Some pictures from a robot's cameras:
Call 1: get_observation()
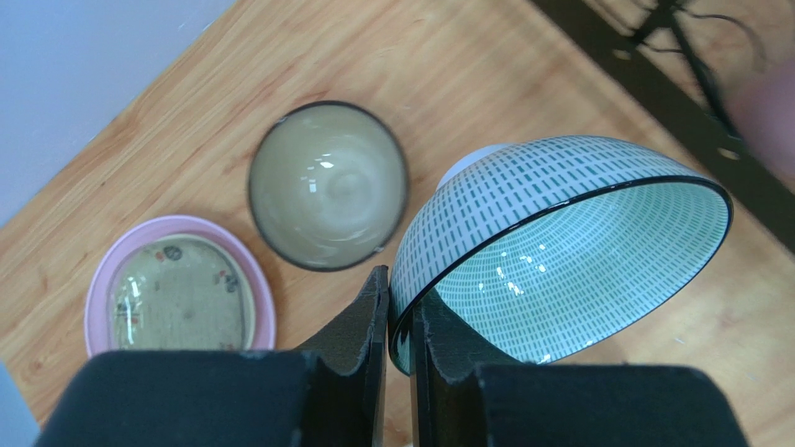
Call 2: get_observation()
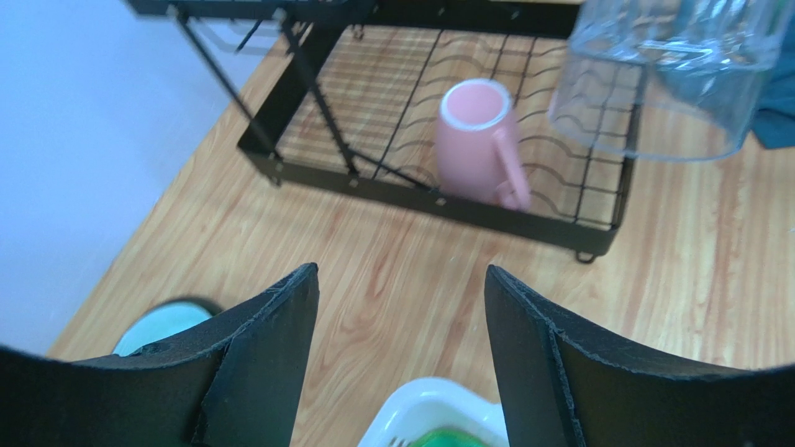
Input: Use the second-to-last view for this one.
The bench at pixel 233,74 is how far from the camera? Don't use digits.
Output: Three hundred ninety-six millimetres
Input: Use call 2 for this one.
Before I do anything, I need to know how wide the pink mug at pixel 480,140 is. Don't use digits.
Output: Seventy-three millimetres
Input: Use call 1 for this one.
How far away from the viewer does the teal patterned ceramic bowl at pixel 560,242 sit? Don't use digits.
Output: One hundred seventy millimetres
